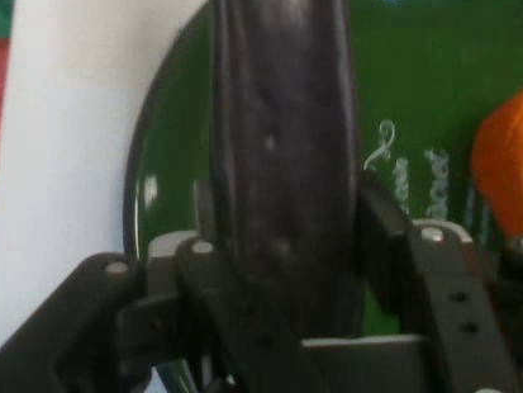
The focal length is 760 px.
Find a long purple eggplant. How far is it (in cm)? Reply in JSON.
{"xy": [284, 145], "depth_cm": 16.5}
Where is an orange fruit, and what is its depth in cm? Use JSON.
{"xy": [512, 151], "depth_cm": 24.1}
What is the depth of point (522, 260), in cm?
13.9
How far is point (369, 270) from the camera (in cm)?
16.0
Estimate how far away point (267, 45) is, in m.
0.165
